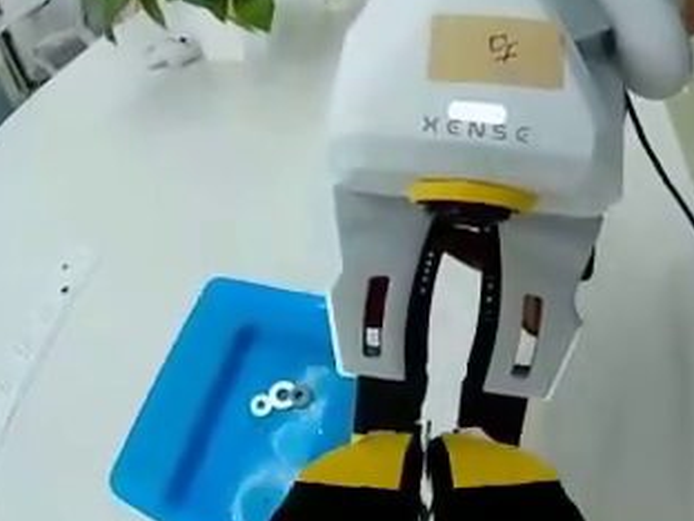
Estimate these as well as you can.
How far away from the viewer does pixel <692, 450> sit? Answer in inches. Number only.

8.8

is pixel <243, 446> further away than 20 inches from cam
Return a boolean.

false

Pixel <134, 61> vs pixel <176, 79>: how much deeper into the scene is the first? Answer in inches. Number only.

4.3

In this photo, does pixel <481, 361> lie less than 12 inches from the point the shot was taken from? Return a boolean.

true

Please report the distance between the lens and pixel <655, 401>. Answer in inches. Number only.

9.9

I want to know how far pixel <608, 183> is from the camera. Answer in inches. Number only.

3.3

